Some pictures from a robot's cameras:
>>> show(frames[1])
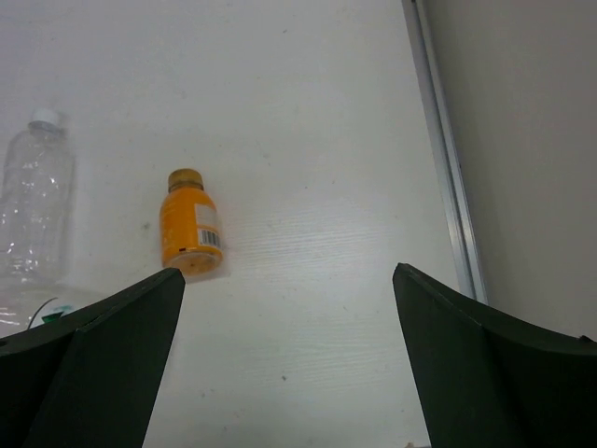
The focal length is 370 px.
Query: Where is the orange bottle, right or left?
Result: left
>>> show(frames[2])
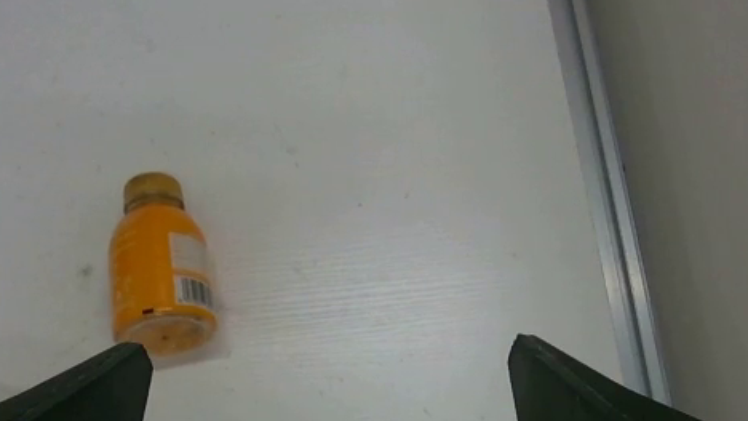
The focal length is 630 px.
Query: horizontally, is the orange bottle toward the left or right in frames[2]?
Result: left
